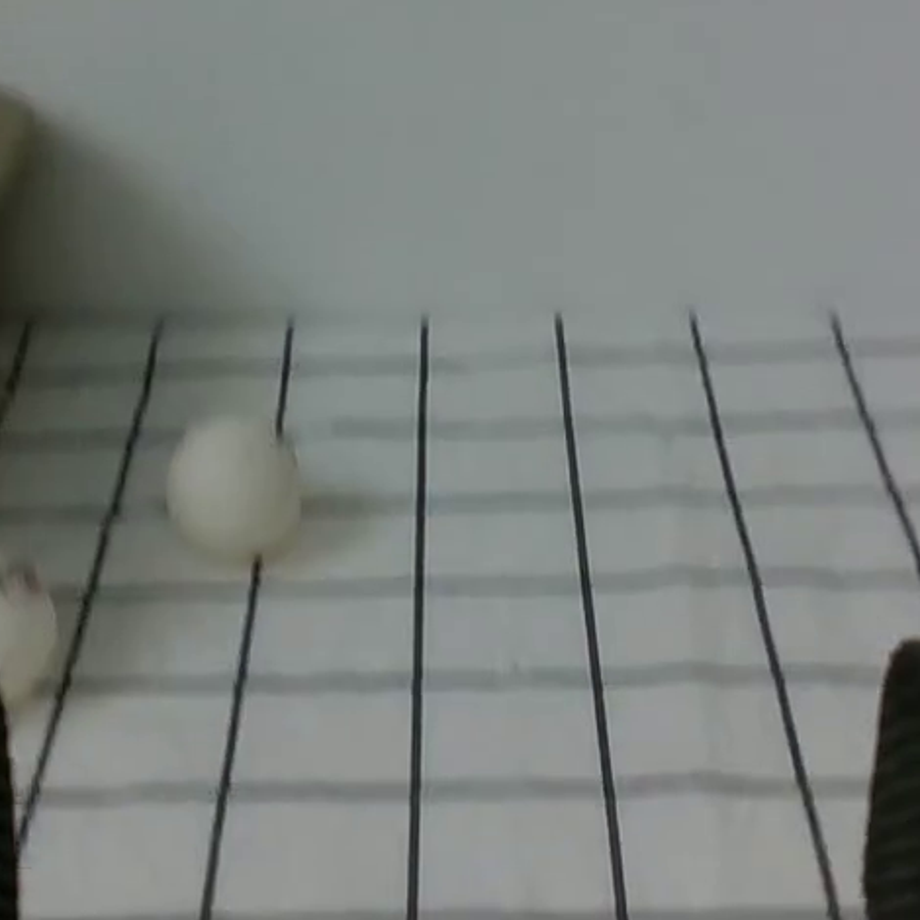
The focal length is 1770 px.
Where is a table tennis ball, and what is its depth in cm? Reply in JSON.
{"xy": [235, 470], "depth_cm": 51.1}
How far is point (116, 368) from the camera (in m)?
0.626
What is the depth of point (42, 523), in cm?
54.7
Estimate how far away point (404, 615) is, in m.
0.498
